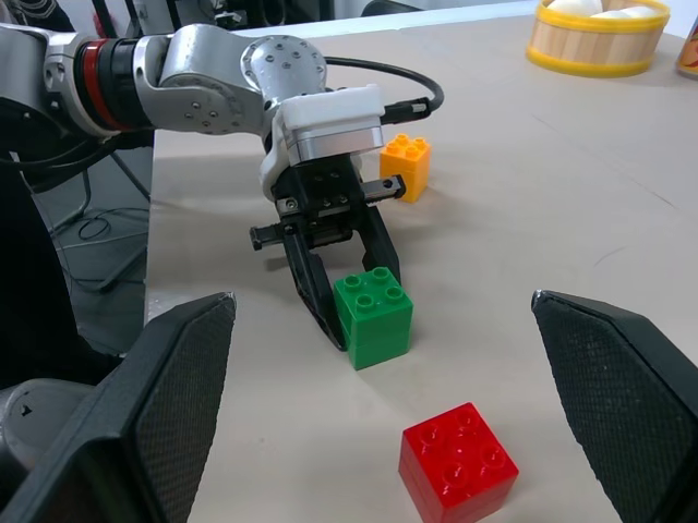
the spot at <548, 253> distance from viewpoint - 28.3 centimeters
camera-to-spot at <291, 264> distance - 24.0 centimeters
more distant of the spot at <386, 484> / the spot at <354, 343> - The spot at <354, 343>
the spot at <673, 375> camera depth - 6.4 centimeters
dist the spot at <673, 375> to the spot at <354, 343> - 15.2 centimeters
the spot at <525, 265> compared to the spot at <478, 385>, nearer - The spot at <478, 385>
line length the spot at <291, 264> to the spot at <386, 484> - 11.9 centimeters
